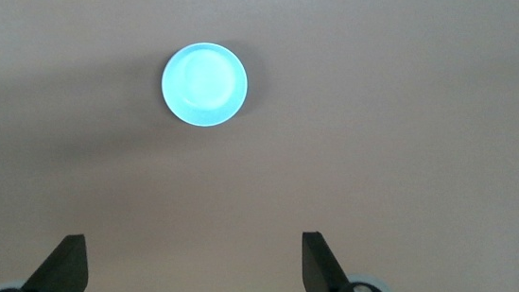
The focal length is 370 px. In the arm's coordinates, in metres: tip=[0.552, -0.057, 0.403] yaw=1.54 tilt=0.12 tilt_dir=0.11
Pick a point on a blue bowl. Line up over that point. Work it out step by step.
Blue bowl: pixel (204, 81)
Where the gripper would land: (204, 84)
Offset right in the image ~ 0.000 m
Offset up in the image ~ 0.004 m
Image right, in the arm's axes = (cos(yaw), sin(yaw)) = (cos(1.54), sin(1.54)) = (0.031, 1.000)
Image up, in the arm's axes = (-sin(yaw), cos(yaw)) = (-1.000, 0.031)
Move = offset right * image right + offset up * image up = 0.000 * (0.031, 1.000) + 0.004 * (-1.000, 0.031) = (-0.004, 0.000) m
Target = tip + move = (0.552, -0.057) + (-0.004, 0.000) = (0.548, -0.057) m
Length of the move = sqrt((-0.004)**2 + 0.000**2) = 0.004 m
Lined up before the move (within 0.02 m)? 0.004 < 0.02, so yes
